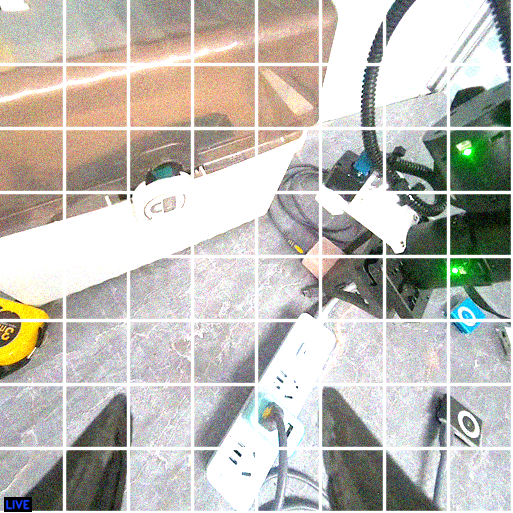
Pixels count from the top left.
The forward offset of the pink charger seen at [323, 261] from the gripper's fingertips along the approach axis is twenty-eight centimetres.
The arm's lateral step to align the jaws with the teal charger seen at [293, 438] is seven centimetres right.
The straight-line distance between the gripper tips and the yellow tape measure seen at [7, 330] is twenty-nine centimetres.
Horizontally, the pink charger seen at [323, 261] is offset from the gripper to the right.
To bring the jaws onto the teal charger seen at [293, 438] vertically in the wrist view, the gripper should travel nineteen centimetres down.
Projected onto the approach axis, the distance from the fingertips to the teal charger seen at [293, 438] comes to ten centimetres.
